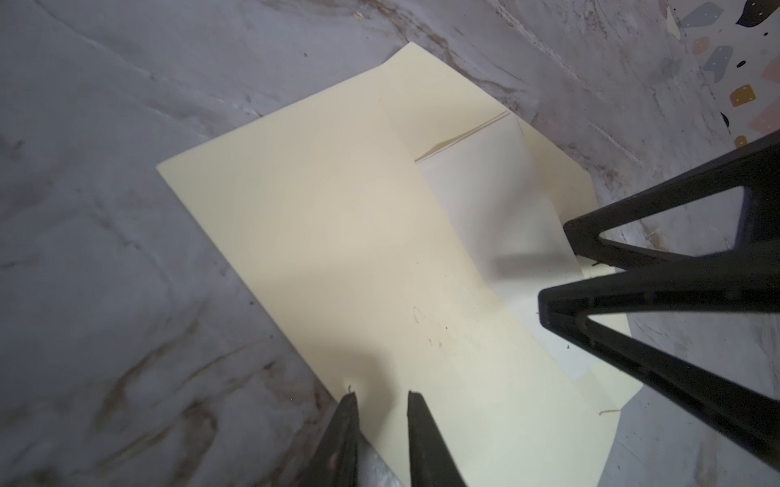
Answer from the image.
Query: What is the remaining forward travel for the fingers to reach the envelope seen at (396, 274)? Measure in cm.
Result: 3.9
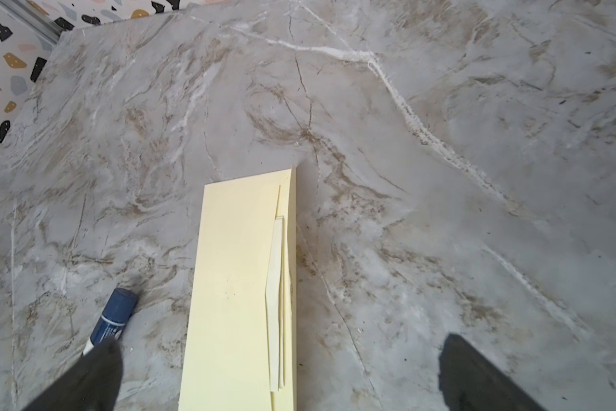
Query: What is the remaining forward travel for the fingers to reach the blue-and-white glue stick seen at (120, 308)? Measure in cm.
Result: 17.2
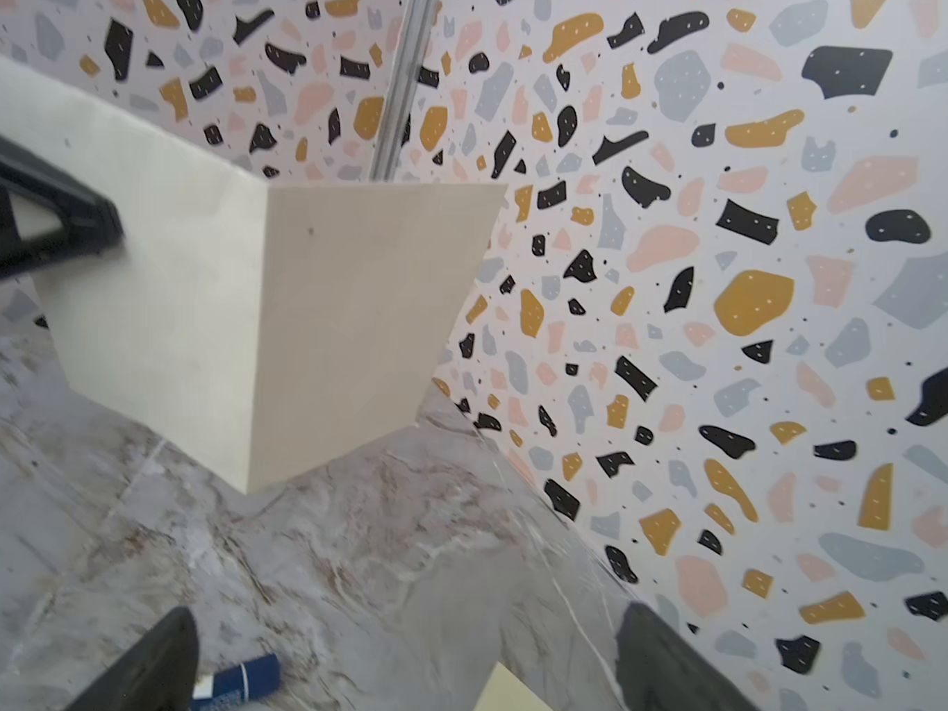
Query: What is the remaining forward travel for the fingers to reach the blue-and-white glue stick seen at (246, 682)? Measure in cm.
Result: 15.1
